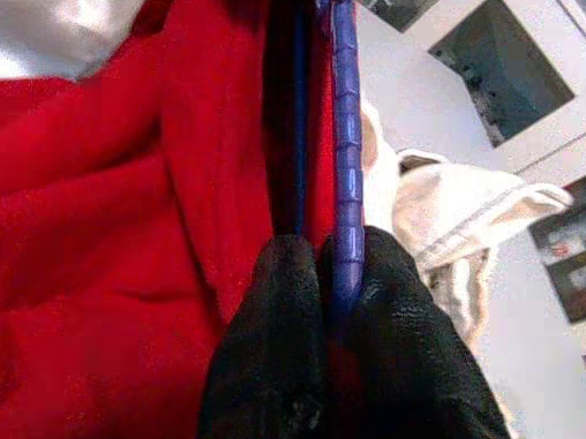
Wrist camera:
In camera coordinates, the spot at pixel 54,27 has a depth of 9.4 inches.
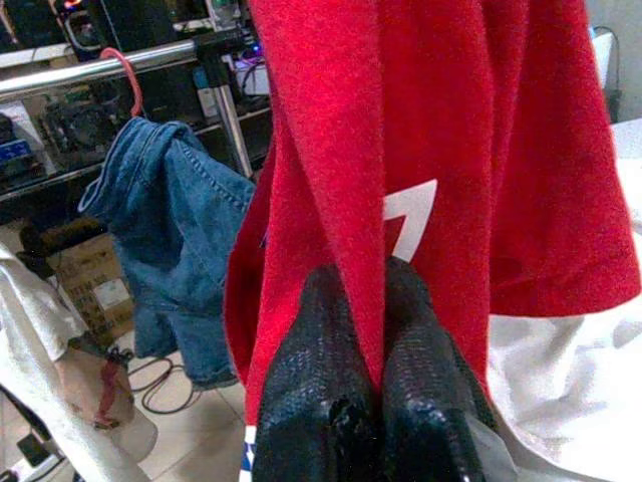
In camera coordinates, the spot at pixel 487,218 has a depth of 4.2 inches.
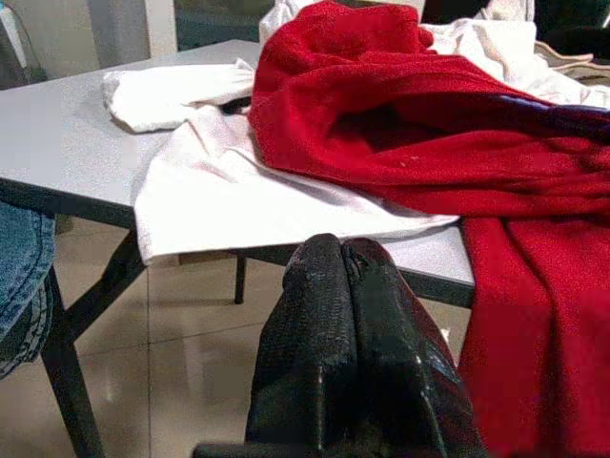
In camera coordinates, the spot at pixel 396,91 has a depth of 8.1 inches.
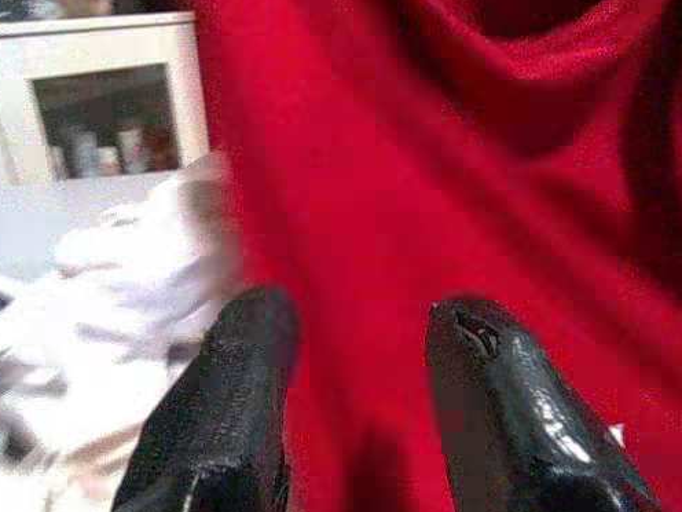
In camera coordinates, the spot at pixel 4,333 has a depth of 8.4 inches.
